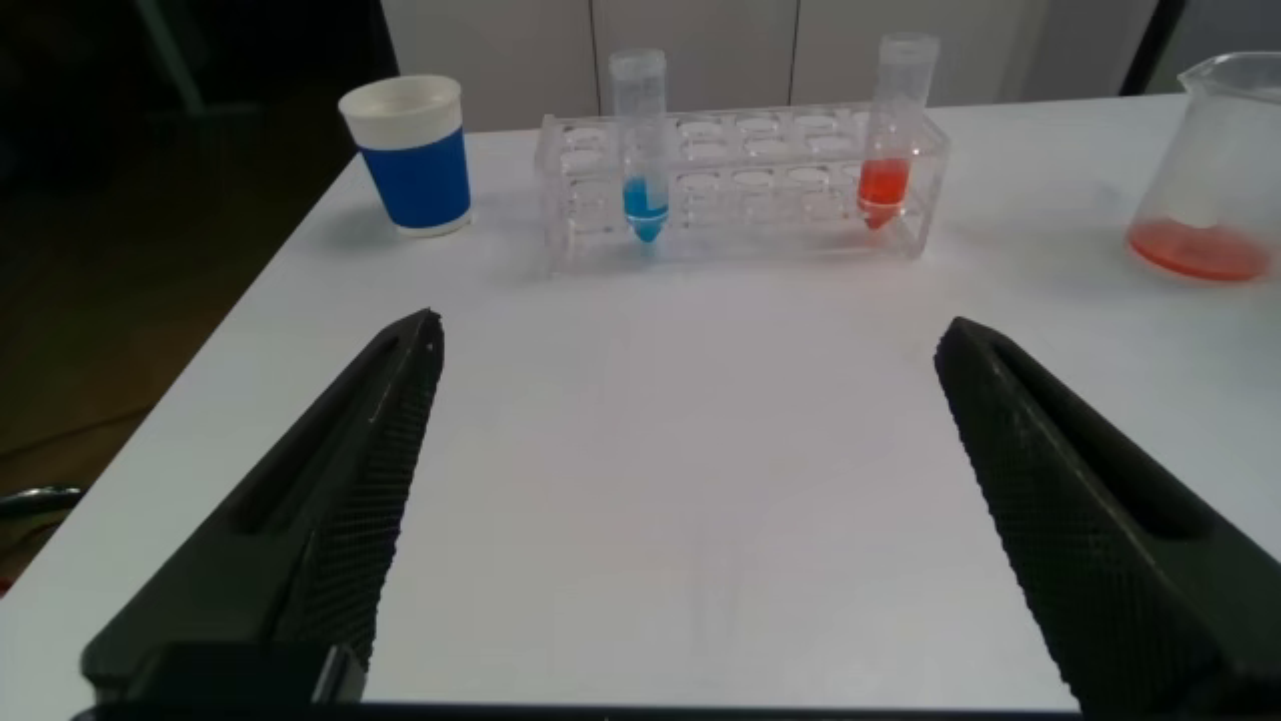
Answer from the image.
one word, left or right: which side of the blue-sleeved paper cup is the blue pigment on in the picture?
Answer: Right
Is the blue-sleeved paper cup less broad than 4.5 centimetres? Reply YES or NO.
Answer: NO
